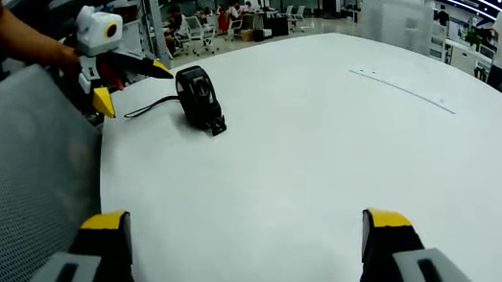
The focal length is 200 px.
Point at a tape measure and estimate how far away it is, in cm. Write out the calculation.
Pixel: (201, 98)
Endpoints: (186, 68), (209, 131)
Size in pixels = sqrt((209 - 186)^2 + (131 - 68)^2) = 67 px
True size: about 10.3 cm
Distance = focal length * true size / size in pixels = 200 * 10.3 / 67 = 30.7 cm
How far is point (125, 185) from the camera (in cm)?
21.9
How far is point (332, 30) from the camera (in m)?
4.131
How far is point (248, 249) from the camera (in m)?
0.149
